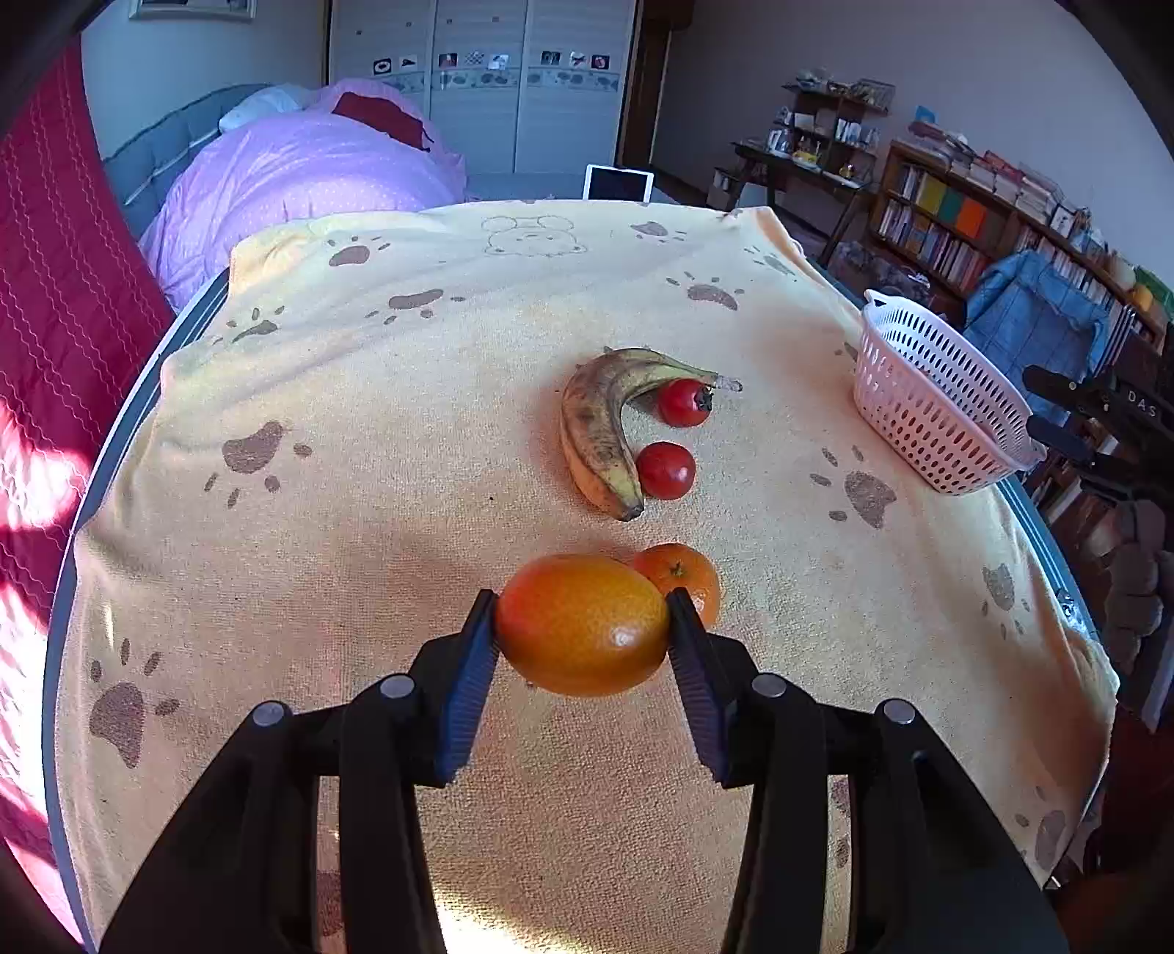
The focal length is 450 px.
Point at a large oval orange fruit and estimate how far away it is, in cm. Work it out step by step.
Location: (583, 624)
Endpoints: (494, 625), (668, 625)
Size in the image = 668 - 494 = 174 px
Real size ~ 4.2 cm
Distance from the camera = focal length * real size / size in the image = 450 * 4.2 / 174 = 10.9 cm
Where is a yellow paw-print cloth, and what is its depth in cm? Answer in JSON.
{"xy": [381, 455], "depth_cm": 21.6}
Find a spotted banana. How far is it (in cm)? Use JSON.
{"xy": [595, 433], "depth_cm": 20.8}
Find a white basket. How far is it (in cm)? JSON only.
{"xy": [935, 400], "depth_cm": 20.7}
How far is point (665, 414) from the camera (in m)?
0.248
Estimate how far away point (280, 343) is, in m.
0.262
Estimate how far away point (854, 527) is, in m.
0.224
